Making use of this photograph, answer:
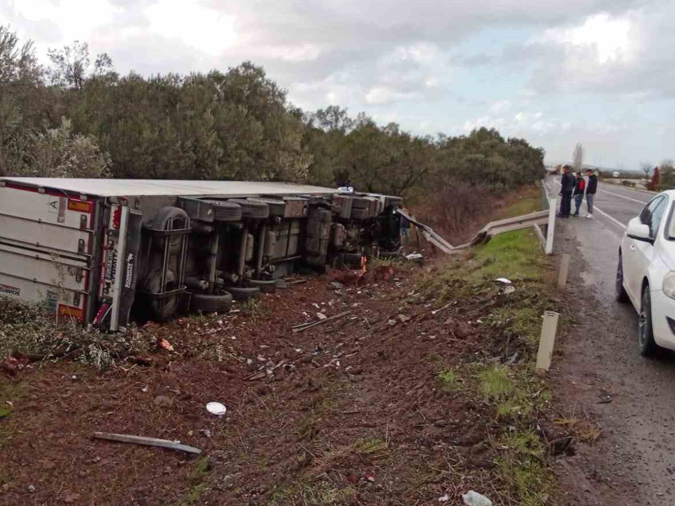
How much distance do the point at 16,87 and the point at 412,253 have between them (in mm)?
10635

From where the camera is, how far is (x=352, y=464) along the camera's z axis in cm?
451

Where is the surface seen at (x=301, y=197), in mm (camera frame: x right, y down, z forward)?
(-743, -1139, 13635)

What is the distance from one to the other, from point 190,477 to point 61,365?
2.88 meters

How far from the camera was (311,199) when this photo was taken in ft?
45.7

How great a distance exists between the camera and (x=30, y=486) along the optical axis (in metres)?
5.31

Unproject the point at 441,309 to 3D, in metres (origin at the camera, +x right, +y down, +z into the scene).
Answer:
(1.33, 0.72, 8.70)

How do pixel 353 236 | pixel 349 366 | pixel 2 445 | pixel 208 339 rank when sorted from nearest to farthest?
pixel 2 445, pixel 349 366, pixel 208 339, pixel 353 236

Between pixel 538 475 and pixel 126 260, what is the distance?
5.84m

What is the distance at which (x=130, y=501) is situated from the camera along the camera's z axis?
5203 millimetres

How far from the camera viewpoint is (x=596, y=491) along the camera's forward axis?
160 inches

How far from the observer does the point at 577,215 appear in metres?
19.7

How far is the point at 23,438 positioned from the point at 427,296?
592 cm

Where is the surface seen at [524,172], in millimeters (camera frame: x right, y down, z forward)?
(12491, -5459, 45445)

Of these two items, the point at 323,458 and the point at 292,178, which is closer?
the point at 323,458

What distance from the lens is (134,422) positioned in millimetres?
6450

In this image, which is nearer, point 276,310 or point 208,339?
point 208,339

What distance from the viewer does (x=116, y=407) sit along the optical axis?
668 centimetres

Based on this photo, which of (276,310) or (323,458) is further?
(276,310)

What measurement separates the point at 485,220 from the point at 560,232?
8.52 metres

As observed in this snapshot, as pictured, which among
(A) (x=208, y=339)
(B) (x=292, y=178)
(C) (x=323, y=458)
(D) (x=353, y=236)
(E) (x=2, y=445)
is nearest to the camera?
(C) (x=323, y=458)

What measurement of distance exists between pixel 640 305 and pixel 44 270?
23.3 ft

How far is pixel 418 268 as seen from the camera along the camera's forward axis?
619 inches
